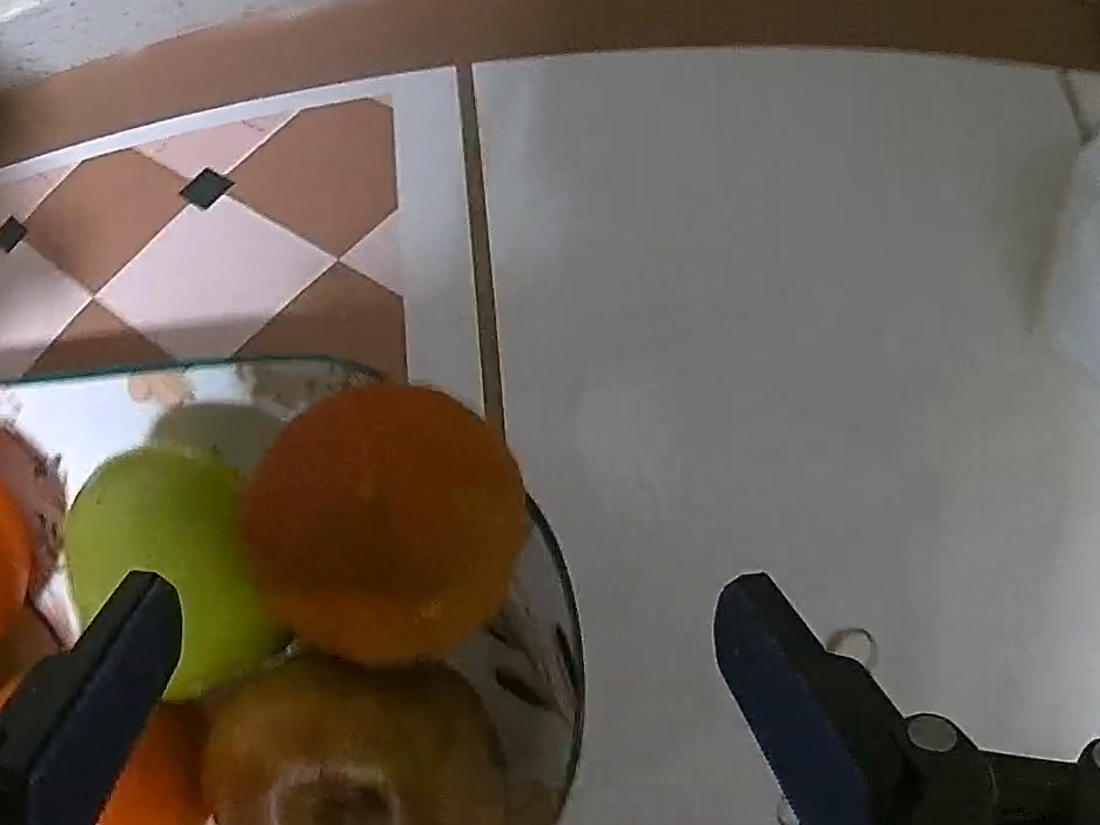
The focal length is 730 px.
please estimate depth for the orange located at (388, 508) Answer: 0.116 meters
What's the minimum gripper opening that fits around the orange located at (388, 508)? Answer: 0.049 meters
